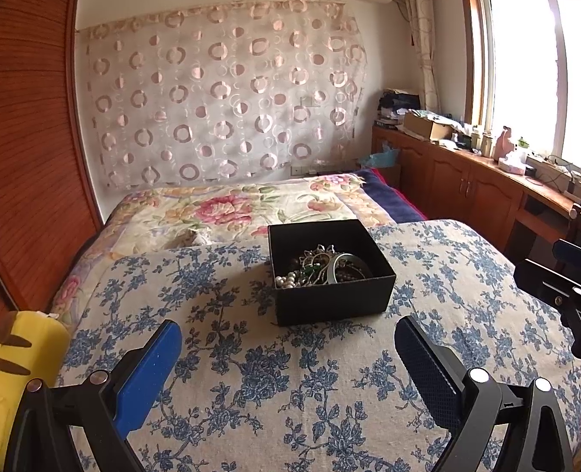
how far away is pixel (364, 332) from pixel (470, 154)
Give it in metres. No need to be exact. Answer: roughly 1.64 metres
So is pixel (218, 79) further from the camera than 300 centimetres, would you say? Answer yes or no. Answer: no
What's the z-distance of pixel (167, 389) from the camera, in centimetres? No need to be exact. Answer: roughly 20 centimetres
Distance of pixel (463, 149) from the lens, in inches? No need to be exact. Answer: roughly 57 inches
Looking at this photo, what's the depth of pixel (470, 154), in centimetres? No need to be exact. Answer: roughly 135 centimetres
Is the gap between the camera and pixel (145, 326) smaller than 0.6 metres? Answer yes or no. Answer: yes
